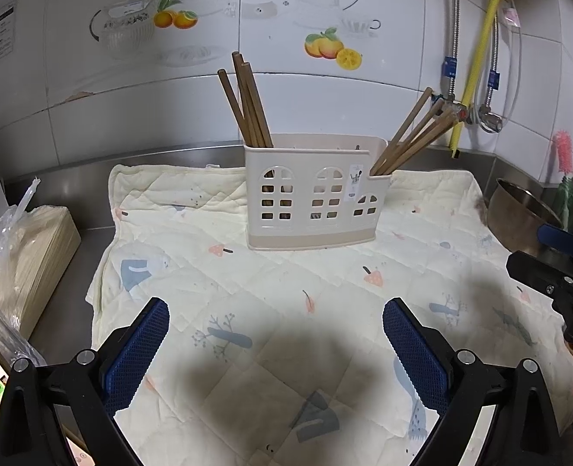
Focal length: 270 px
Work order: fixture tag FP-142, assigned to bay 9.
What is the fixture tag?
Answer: The fixture tag is FP-142.
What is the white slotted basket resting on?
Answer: A pale patterned quilted cloth
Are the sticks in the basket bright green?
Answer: No, they're brown.
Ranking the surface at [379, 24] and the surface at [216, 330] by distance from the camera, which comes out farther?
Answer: surface at [379, 24]
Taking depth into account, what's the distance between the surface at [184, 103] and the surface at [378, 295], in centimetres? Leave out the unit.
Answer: 37.9
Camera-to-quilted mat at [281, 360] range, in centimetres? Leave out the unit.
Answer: 23.1
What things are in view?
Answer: Basket, wooden sticks, quilted cloth, metal pot, tiled wall, hoses, plastic-wrapped item, gripper
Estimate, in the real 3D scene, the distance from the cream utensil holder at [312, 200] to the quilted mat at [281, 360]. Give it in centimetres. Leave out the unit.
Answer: 18.9
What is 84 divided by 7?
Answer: It's 12.
